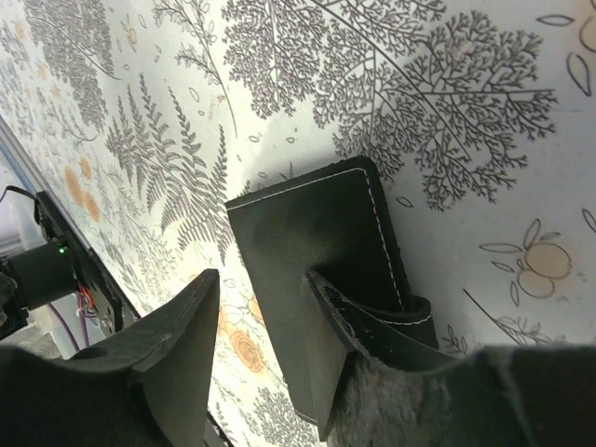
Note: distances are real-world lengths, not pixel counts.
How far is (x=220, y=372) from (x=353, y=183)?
197mm

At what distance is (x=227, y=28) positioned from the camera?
0.518 feet

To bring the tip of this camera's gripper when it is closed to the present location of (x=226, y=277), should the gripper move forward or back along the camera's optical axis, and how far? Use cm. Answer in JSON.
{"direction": "forward", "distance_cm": 7.4}

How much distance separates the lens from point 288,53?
0.14 metres

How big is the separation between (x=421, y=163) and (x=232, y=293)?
0.14 m

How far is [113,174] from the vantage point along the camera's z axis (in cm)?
28.9

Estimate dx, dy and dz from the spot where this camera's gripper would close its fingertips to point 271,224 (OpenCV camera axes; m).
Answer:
(0.003, -0.019, 0.005)

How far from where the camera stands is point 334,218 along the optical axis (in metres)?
0.14

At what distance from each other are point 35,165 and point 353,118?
0.45 m

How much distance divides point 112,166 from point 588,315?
281 mm

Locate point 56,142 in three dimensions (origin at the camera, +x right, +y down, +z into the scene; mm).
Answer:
(-228, -77, 360)

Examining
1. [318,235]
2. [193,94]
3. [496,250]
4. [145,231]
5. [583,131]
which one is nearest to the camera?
[583,131]

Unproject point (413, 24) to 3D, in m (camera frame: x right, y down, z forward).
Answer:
(0.030, -0.053, 0.110)

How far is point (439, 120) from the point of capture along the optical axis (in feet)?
0.37

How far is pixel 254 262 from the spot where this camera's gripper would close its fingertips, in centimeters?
1.9

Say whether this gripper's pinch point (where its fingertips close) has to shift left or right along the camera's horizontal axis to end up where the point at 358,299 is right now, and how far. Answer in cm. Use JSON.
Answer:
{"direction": "right", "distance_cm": 3.4}

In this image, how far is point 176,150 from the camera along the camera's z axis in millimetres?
214

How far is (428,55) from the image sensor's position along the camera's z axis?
0.361 feet

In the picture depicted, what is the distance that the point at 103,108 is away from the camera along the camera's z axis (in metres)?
0.26

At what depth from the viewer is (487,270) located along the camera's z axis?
11.9 cm

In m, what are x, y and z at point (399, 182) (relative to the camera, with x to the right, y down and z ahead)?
(0.031, -0.013, 0.129)

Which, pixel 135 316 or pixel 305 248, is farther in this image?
pixel 135 316

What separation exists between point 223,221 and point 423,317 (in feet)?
0.37

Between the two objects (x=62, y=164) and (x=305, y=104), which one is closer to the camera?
(x=305, y=104)

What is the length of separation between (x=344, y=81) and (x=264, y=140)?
4.6cm

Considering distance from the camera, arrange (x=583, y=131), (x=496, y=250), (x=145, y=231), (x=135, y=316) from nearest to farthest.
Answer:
(x=583, y=131), (x=496, y=250), (x=145, y=231), (x=135, y=316)

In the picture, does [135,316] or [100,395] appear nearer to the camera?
[100,395]
